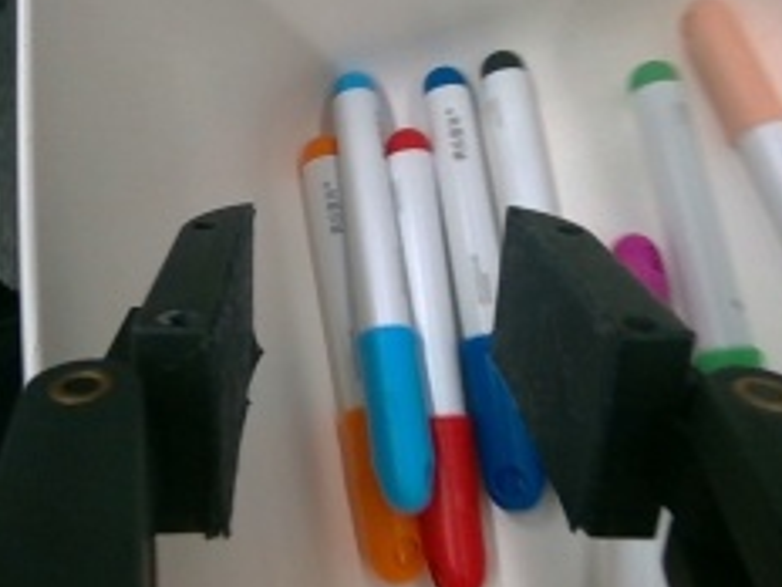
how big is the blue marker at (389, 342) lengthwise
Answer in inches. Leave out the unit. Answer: 5.2
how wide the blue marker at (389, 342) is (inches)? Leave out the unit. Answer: 0.6
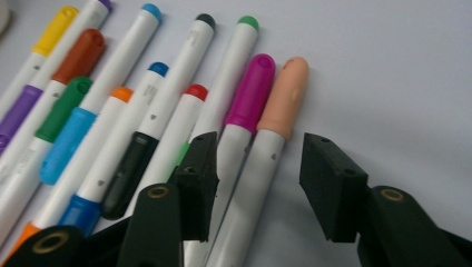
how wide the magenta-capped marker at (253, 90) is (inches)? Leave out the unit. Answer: 0.7
